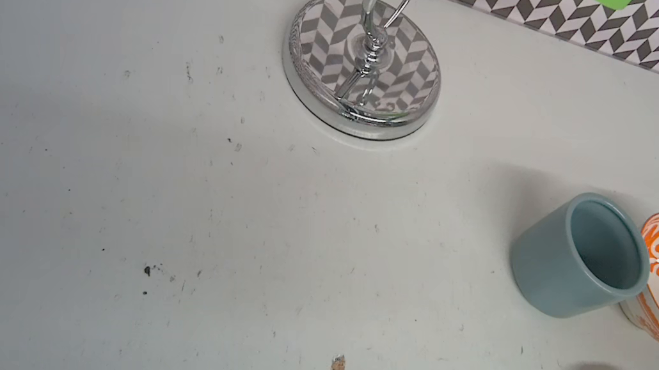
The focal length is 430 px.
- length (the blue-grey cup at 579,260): 0.098 meters
